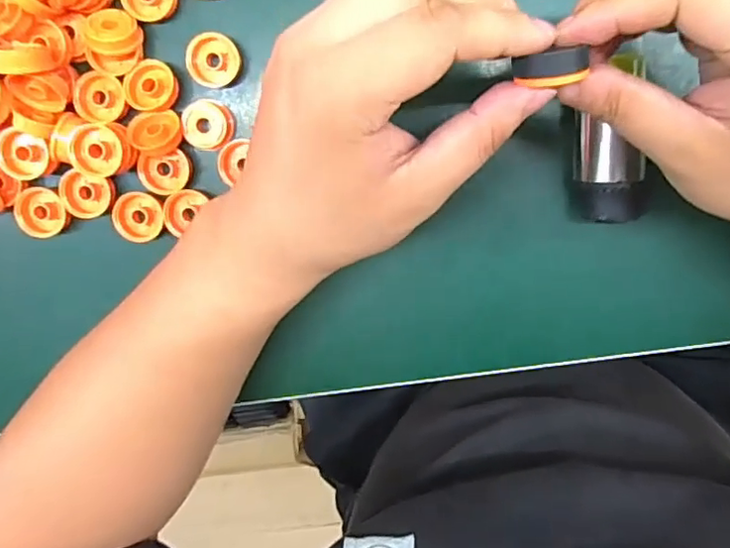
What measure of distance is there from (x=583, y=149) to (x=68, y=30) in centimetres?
25.8

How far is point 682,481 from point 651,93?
218 millimetres

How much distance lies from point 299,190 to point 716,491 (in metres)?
0.266

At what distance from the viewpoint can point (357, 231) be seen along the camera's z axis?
0.669 ft

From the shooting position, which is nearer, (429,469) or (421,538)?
(421,538)

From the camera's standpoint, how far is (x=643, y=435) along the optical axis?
35.5 centimetres

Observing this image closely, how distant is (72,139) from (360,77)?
0.188m

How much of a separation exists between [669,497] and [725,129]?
0.201m

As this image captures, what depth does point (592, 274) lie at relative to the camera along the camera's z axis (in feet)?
1.007

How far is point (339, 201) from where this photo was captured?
0.190 metres

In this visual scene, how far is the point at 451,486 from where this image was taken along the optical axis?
0.335 m

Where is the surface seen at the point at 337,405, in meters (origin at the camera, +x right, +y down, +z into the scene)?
(-0.018, 0.105, 0.489)

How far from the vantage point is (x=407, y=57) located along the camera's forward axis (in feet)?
0.523

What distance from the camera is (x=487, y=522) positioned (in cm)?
29.8

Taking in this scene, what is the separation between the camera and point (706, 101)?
17.8 centimetres

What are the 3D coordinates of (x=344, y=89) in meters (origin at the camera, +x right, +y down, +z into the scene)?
(-0.005, -0.054, 0.163)

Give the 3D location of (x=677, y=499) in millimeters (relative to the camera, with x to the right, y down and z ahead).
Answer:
(160, 113, 285)

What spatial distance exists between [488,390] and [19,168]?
1.093 feet

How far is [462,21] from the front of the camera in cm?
15.9
